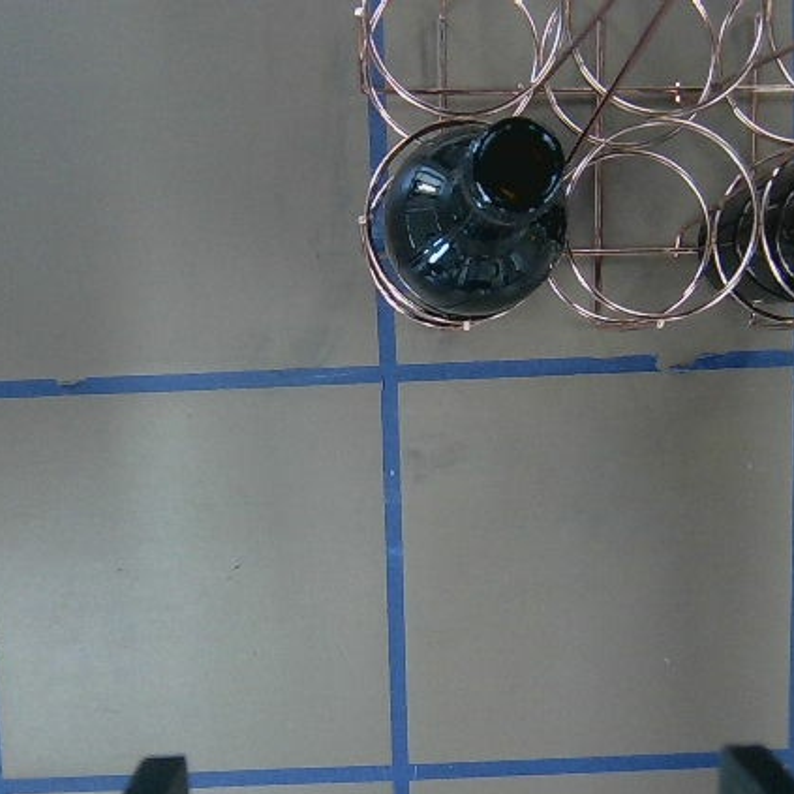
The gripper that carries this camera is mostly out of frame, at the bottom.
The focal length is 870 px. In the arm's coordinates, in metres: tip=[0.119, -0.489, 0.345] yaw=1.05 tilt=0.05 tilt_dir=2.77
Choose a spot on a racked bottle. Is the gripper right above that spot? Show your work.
Racked bottle: at (477, 205)
Where the gripper would land: (411, 523)
Gap right in the image ≈ 0.016 m
Gap up in the image ≈ 0.123 m
Image right, in the arm's axes = (cos(yaw), sin(yaw)) = (cos(1.05), sin(1.05)) = (0.498, 0.867)
Image up, in the arm's axes = (-sin(yaw), cos(yaw)) = (-0.867, 0.498)
Move = gap right × image right + gap up × image up = 0.016 × (0.498, 0.867) + 0.123 × (-0.867, 0.498) = (-0.099, 0.075) m
New position = tip + move = (0.119, -0.489) + (-0.099, 0.075) = (0.020, -0.414) m
Length of the move = √((-0.099)² + 0.075²) = 0.124 m
Lined up (within 0.02 m)? 0.124 ≥ 0.02, so no
